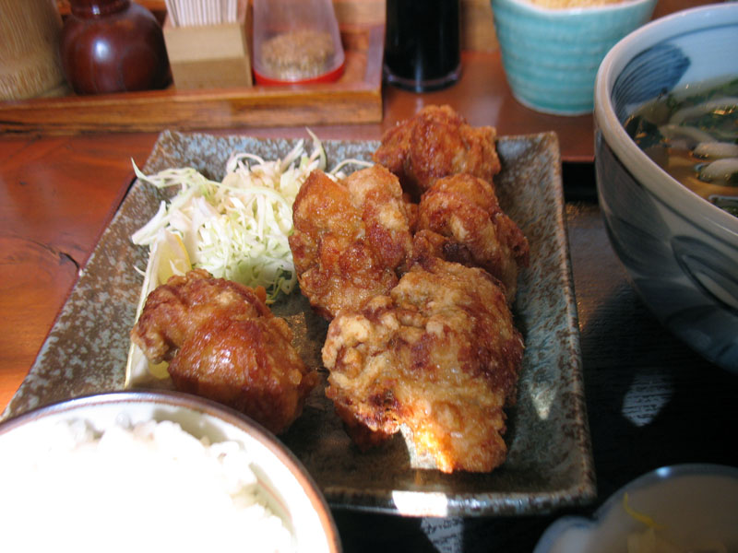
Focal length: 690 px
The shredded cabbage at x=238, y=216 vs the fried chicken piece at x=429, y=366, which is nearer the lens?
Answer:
The fried chicken piece is the nearer one.
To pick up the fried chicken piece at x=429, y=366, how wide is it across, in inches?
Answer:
Best guess: 2.3 in.
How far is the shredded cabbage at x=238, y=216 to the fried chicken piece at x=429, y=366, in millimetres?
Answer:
About 118 mm, straight-line.
